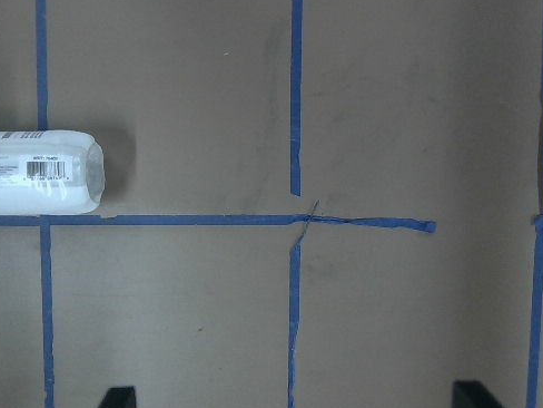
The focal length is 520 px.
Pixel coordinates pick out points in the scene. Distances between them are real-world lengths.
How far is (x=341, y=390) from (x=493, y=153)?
276mm

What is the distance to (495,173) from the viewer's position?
1.659ft

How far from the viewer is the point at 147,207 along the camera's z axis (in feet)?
1.635

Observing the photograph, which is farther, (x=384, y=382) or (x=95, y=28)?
(x=384, y=382)

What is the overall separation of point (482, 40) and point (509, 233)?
0.609ft

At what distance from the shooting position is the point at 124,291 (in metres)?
0.504

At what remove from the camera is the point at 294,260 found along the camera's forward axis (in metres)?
0.506

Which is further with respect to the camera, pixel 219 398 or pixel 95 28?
pixel 219 398

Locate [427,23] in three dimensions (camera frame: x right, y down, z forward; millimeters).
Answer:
(146, -169, 492)

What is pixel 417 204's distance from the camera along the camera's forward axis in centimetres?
50.6

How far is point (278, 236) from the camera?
19.85 inches

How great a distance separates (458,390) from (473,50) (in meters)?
0.426

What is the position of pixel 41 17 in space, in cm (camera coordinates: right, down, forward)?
(-21.7, -17.6, 48.1)

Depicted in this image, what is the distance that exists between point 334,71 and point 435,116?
4.15 inches

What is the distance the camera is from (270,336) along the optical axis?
512 mm

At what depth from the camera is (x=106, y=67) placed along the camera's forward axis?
1.595 ft

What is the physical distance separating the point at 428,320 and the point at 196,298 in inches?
9.08

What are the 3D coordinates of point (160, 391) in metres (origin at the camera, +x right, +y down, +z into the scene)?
(-0.111, 0.188, 0.513)

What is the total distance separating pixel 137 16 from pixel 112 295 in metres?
0.270

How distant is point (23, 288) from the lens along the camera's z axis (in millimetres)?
501
